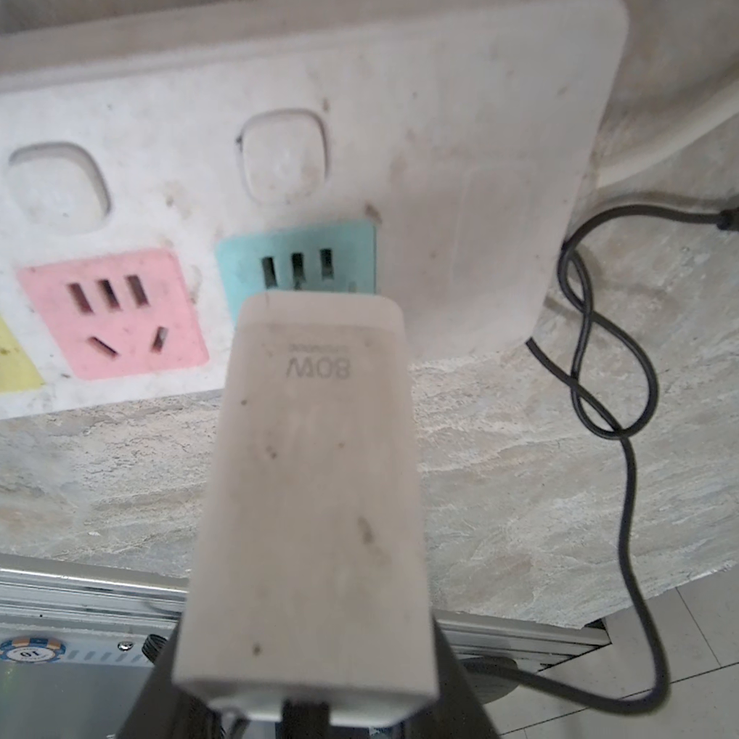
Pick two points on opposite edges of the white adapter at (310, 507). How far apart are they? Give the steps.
True span ≈ 3.3 cm
Edges: (205, 502), (421, 513)
Span in the image = √((421 - 205)² + (513 - 502)²) = 216 px
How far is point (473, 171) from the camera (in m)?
0.098
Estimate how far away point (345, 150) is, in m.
0.092
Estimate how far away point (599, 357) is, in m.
0.192
